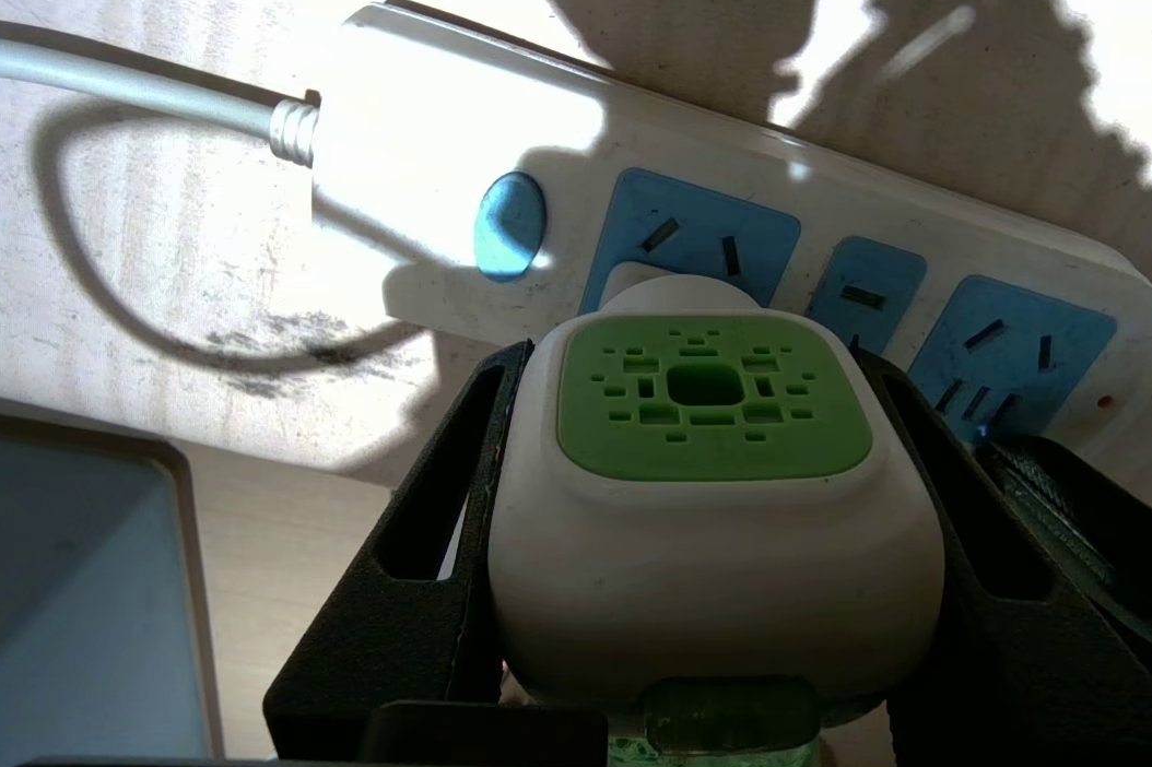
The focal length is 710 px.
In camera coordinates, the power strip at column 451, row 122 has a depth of 13 centimeters.
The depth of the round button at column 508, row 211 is 13 centimeters.
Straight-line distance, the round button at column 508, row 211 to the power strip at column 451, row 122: 2 centimeters.
